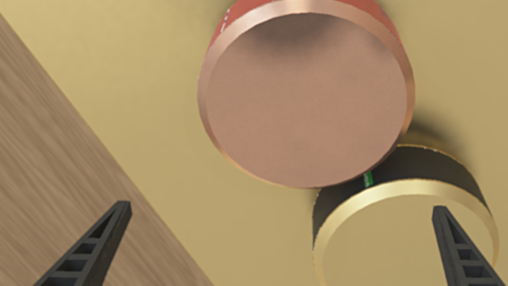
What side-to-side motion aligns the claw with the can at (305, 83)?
Roughly 0.2 inches right for the can at (305, 83).
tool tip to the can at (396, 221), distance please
Looks like 3.6 inches.
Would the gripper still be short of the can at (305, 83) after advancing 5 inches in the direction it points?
no
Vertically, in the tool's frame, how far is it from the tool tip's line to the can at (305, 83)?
Jog 0.4 inches up.
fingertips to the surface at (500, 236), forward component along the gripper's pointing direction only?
Looks like 3.7 inches.
